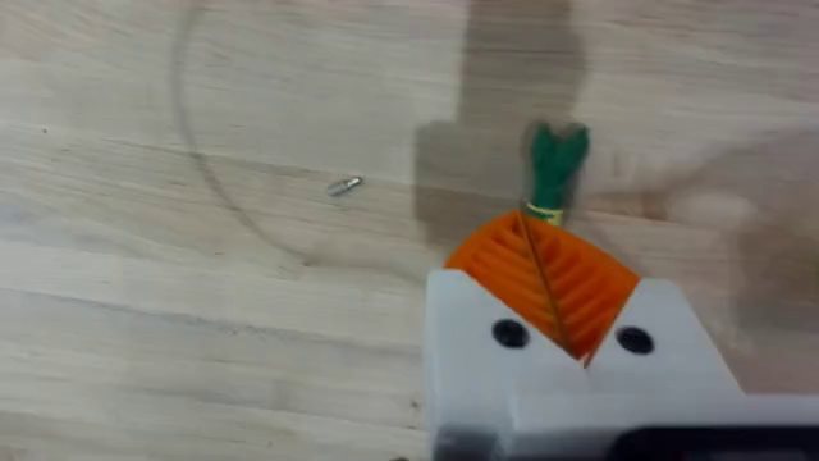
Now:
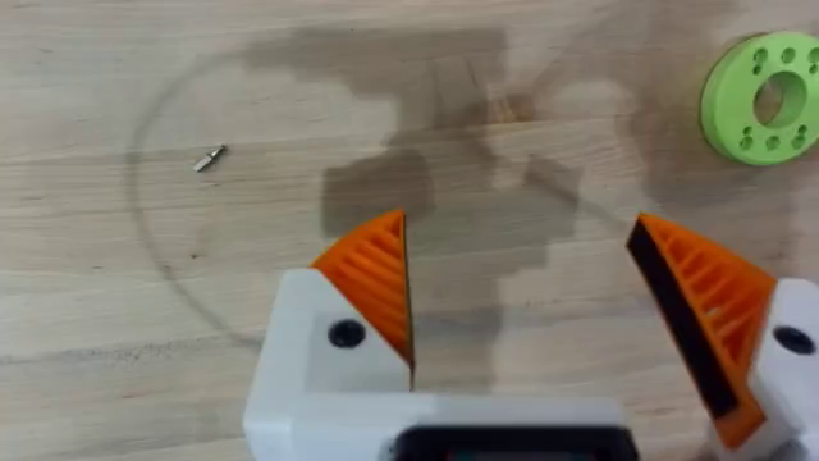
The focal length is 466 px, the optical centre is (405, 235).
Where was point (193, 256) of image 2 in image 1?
[306, 264]
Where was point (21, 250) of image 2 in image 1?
[156, 224]
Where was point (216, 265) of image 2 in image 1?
[324, 276]
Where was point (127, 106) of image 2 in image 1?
[280, 123]
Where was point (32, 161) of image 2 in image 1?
[183, 153]
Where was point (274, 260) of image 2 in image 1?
[376, 283]
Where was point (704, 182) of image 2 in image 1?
[803, 311]
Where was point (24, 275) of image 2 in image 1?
[155, 246]
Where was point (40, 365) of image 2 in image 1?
[152, 319]
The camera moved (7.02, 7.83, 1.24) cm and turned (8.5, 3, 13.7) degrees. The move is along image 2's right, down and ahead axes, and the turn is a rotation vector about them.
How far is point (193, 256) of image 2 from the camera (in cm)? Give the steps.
In image 1: (306, 264)
Lens distortion: small
With the camera's turn undone = (306, 264) rotated by (-8.5, -3, -13.7) degrees = (296, 361)
Parallax in y = 361 - 256 = 105 px
Pixels from centre = 361 - 235 = 126 px
Depth = (focal length × move down - pixels from centre × move ahead) / parallax = (466 × 7.83 - 126 × 1.24) / 105 = (3648.78 - 156.24) / 105 = 3492.54 / 105 = 33.3 cm
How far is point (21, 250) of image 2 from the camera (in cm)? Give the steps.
In image 1: (156, 224)
Lens distortion: small
With the camera's turn undone = (156, 224) rotated by (-8.5, -3, -13.7) degrees = (132, 359)
Parallax in x = 132 - 21 = 111 px
Pixels from centre = 132 - 405 = -273 px
Depth = (focal length × move right - pixels from centre × move ahead) / parallax = (466 × 7.02 - (-273) × 1.24) / 111 = (3271.32 - (-338.52)) / 111 = 3609.84 / 111 = 32.5 cm
